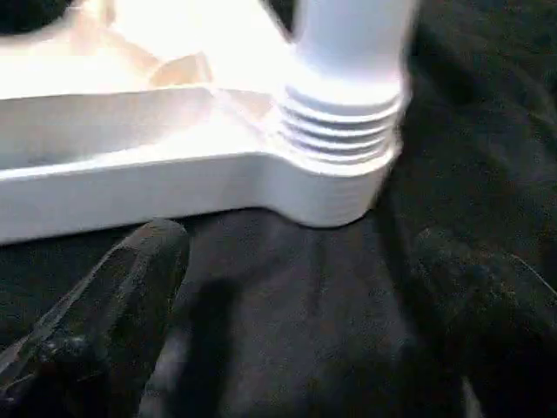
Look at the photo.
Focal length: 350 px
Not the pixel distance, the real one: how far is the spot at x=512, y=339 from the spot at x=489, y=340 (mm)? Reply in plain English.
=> Around 5 mm, point to point.
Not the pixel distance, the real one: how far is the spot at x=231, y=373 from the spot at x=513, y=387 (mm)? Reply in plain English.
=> Around 90 mm, point to point.
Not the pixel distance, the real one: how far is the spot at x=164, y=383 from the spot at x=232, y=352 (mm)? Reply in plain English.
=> Around 26 mm, point to point.
